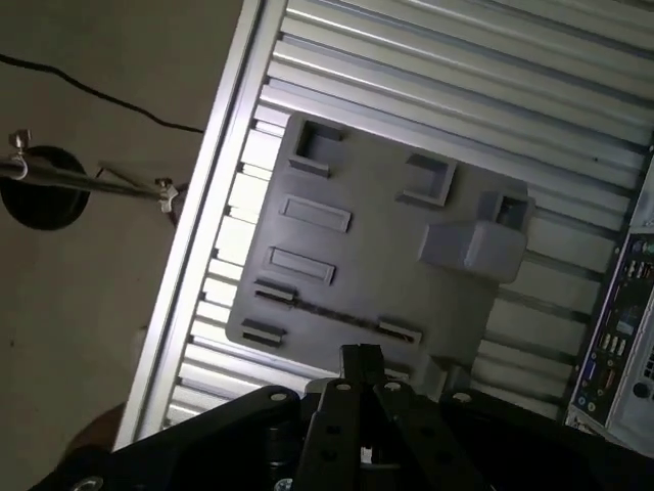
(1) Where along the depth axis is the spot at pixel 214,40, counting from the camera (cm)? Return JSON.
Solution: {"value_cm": 110.9}
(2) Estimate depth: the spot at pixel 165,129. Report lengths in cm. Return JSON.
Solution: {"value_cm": 112.2}
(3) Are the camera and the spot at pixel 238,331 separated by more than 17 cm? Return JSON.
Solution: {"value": true}
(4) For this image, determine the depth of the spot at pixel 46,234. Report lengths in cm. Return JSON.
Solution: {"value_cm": 111.4}
